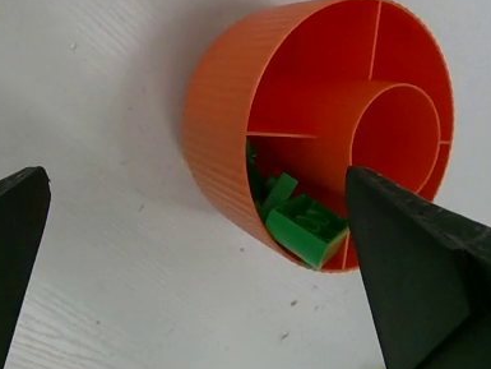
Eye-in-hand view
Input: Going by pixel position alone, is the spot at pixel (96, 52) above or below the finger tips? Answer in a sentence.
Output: In the photo, the spot at pixel (96, 52) is above the finger tips.
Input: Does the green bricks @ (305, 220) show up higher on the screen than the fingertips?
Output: No.
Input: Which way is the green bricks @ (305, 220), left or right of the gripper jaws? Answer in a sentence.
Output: To grasp the green bricks @ (305, 220), the jaws have to slide right.
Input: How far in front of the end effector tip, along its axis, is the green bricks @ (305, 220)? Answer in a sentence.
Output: The green bricks @ (305, 220) lies ahead of the gripper tips, along the gripper axis, by 3.8 centimetres.
